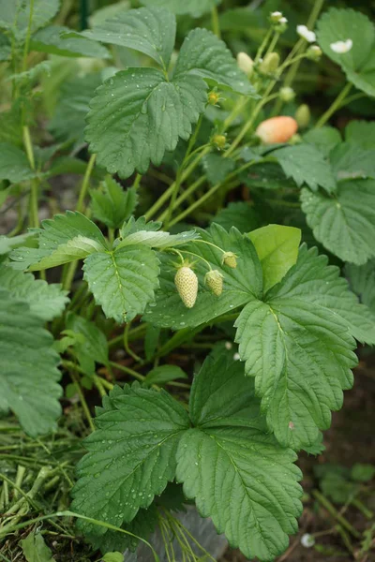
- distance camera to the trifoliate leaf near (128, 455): 50 cm
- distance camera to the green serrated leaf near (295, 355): 50 cm
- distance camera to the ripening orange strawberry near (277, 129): 64 cm
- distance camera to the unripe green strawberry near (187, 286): 49 cm
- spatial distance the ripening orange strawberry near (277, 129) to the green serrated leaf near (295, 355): 20 cm
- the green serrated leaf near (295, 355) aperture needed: 6 cm
